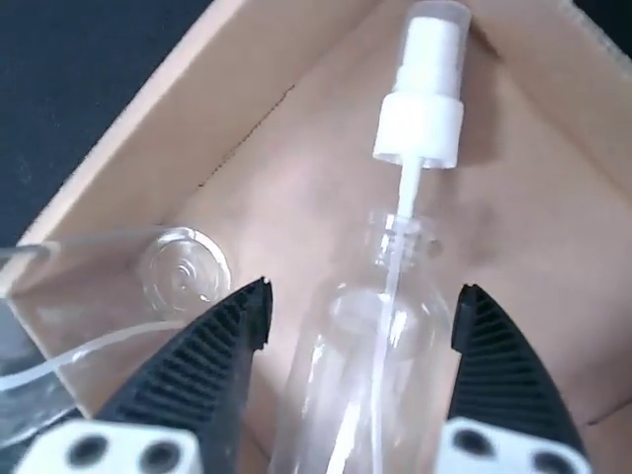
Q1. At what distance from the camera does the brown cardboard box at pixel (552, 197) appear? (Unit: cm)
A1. 13.7

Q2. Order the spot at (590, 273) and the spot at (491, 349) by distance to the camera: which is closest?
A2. spot at (491, 349)

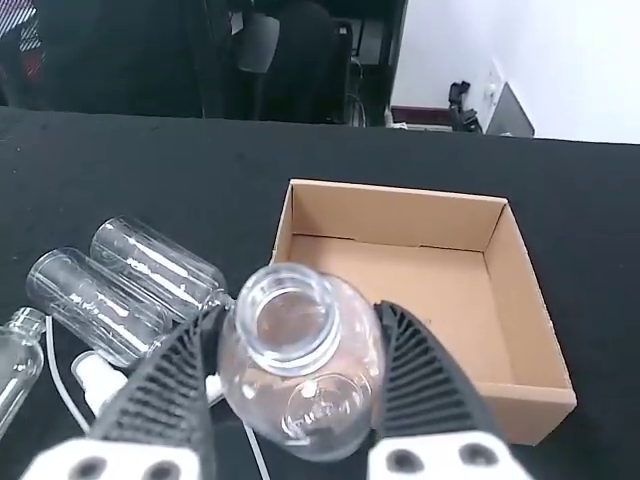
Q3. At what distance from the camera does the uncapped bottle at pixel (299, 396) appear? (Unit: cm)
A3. 10.9

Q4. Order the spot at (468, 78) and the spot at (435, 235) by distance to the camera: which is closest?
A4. spot at (435, 235)

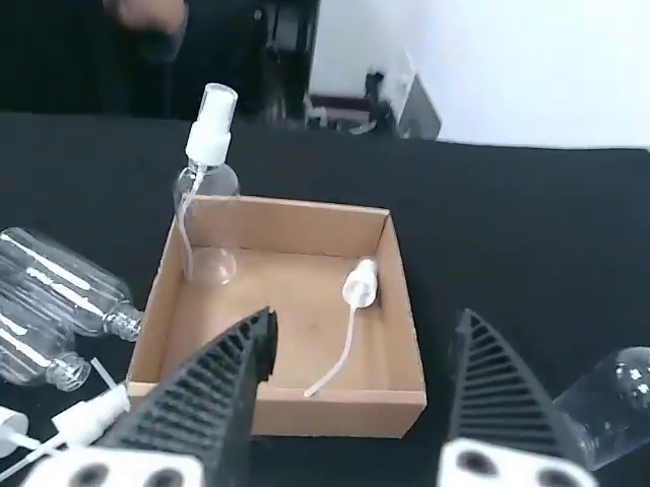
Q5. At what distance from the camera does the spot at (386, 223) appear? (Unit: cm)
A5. 33.0

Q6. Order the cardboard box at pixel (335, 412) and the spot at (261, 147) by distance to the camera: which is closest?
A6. cardboard box at pixel (335, 412)

